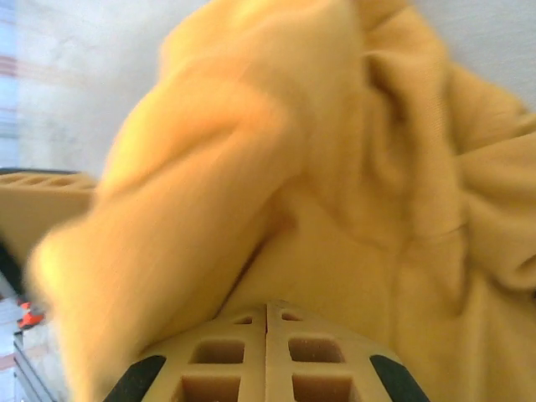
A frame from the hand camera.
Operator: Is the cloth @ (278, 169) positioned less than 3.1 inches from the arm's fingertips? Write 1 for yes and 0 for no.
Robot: 1
